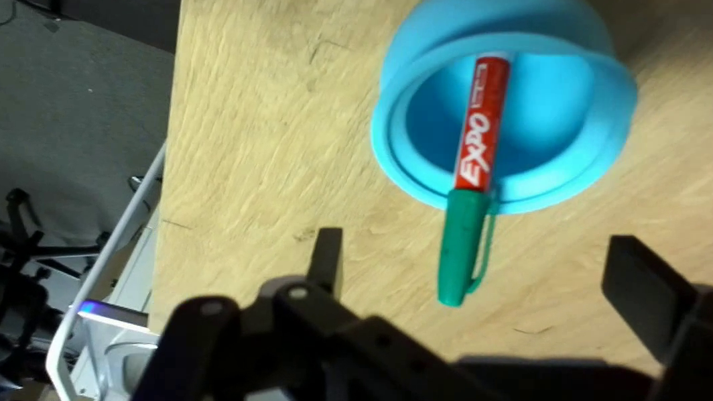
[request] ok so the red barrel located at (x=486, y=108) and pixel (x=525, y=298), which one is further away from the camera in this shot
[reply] pixel (x=525, y=298)
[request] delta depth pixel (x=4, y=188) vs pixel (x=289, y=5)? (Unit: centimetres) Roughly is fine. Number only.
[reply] 174
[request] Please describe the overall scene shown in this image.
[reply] A light wooden tabletop holds a blue, rounded container with a red and green Expo marker resting in its opening. Black gripper parts appear along the lower edge of the view. A grey floor, a pale metal frame and dark furniture legs are visible to the left.
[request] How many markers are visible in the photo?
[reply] One marker
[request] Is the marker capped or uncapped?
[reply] The marker is capped.
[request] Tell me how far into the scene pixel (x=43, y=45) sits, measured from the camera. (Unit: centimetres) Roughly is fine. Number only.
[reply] 141
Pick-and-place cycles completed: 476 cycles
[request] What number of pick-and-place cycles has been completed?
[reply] 476 cycles
